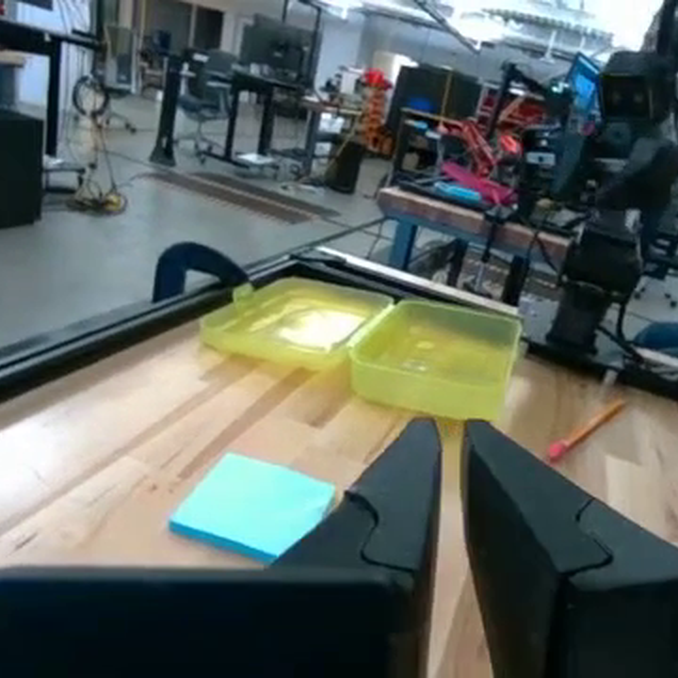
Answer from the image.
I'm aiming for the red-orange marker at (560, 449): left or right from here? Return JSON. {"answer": "right"}
